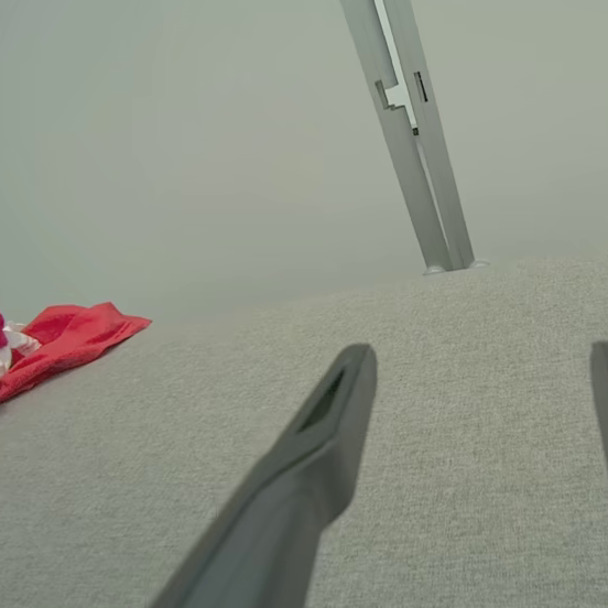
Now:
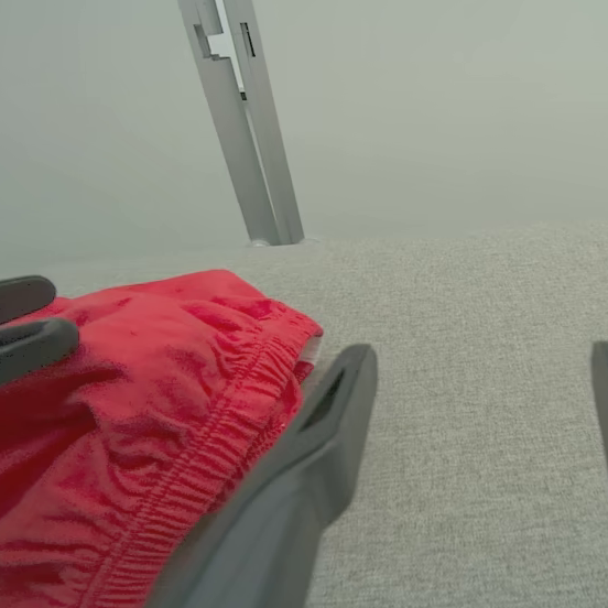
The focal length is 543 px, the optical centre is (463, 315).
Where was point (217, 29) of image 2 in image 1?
[393, 81]
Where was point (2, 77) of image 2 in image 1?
[223, 148]
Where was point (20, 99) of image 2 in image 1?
[237, 165]
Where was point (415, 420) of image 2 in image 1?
out of view
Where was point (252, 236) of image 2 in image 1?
[428, 263]
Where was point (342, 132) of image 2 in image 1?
[506, 158]
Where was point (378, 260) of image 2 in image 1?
[572, 273]
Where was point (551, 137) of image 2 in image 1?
out of view
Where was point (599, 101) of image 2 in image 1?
out of view
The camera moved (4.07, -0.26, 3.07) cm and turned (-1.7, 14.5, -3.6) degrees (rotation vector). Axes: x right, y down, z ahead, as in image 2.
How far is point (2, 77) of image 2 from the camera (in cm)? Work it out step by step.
Same point in image 1: (223, 148)
Lens distortion: too large to triangulate
Estimated depth ≈ 60.3 cm
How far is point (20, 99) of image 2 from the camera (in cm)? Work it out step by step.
Same point in image 1: (237, 165)
Lens distortion: too large to triangulate
Estimated depth ≈ 61.8 cm
